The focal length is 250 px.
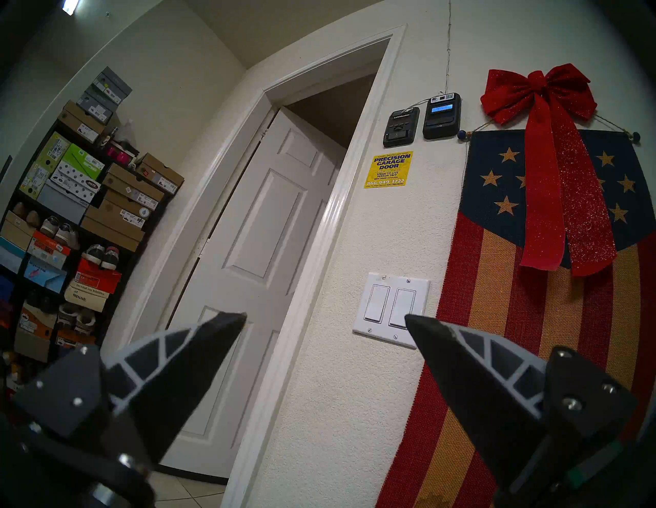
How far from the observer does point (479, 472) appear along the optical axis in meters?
0.248

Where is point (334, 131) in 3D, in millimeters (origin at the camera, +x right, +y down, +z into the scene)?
(52, -804, 1621)

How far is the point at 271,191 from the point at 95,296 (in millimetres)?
1027

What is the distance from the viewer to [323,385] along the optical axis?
0.419 meters

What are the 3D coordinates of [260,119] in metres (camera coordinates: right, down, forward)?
(-0.376, -0.760, 1.359)

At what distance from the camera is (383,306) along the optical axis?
42.2 cm

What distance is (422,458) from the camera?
0.930ft

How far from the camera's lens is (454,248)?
1.281 feet

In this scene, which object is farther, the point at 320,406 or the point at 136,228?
the point at 136,228

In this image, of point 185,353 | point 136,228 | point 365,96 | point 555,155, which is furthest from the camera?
point 365,96

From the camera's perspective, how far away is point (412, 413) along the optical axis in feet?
1.021

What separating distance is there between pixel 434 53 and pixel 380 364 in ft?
2.957

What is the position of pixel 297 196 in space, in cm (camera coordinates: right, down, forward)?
(-16.1, -32.1, 140.2)

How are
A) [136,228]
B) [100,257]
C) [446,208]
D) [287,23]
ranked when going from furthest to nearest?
[287,23] → [136,228] → [100,257] → [446,208]

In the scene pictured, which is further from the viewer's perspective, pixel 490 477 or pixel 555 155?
pixel 555 155

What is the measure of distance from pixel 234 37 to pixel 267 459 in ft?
8.114

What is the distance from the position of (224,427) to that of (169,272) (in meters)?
0.759

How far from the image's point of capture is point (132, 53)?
1.212 meters

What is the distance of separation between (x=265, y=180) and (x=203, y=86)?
41.32 inches

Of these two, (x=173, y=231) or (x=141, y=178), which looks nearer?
(x=173, y=231)

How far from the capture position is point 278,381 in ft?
1.490

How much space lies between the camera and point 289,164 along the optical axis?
4.593 feet

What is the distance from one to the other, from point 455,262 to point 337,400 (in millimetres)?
293
